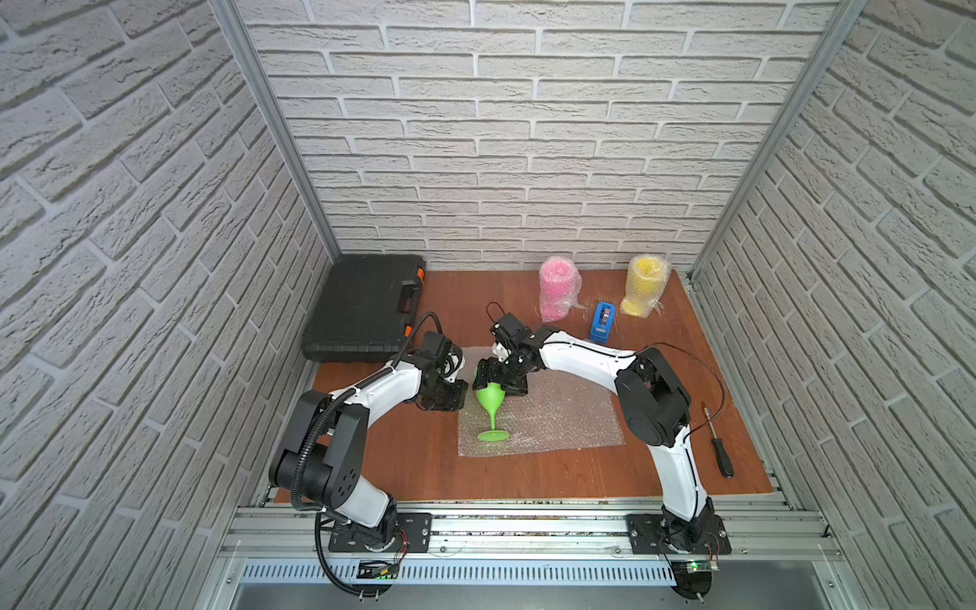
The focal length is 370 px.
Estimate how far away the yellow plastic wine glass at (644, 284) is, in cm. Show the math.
Edges: (625, 281), (662, 288)
Real size ≈ 9.7 cm
Size in pixels = √((662 − 625)² + (288 − 281)²) = 38 px
Depth = focal length × real size ÷ size in pixels = 370 × 9.7 ÷ 38 = 94.4 cm
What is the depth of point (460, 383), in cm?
82.5
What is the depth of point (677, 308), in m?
1.145
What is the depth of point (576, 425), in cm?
90.2
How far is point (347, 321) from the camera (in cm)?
100.3
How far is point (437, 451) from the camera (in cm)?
86.4
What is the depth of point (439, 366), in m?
0.786
